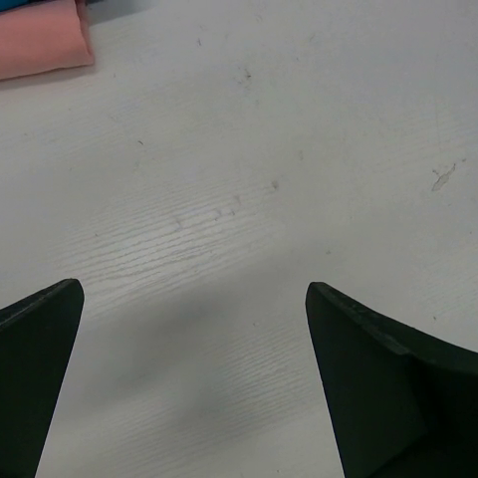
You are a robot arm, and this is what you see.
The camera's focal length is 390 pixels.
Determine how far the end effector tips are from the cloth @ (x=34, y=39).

Approx. 208 millimetres.

